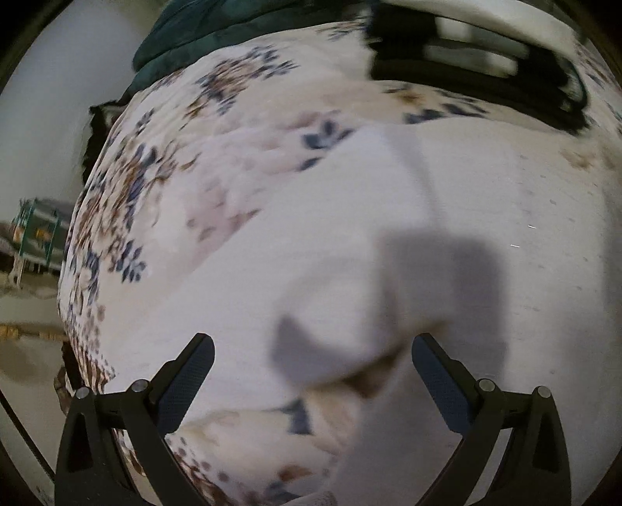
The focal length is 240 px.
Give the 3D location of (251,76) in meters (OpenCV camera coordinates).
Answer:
(-0.095, -0.289, 0.274)

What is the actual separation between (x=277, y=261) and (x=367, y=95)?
20.0 centimetres

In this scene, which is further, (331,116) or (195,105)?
(195,105)

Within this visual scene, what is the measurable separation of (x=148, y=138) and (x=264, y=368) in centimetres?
41.9

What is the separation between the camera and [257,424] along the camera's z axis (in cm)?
13.4

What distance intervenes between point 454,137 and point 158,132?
1.390ft

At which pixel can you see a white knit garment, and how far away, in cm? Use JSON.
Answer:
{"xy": [446, 217], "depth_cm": 12.9}

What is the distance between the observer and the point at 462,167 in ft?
0.43

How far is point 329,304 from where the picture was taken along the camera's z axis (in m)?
0.14

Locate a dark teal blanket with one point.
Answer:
(218, 30)

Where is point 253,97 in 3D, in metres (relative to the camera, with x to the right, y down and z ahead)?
(-0.079, -0.218, 0.250)

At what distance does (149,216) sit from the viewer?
9.01 inches

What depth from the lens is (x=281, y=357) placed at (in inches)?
5.39

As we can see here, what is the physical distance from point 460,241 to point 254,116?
0.25 m

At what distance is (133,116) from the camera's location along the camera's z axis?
1.276 feet

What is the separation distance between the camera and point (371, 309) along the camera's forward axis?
0.427 feet

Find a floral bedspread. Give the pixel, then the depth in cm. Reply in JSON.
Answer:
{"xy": [163, 194], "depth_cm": 23.4}

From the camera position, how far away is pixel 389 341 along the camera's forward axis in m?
0.12

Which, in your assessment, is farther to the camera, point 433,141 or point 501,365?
point 433,141

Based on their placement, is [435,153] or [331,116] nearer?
[435,153]
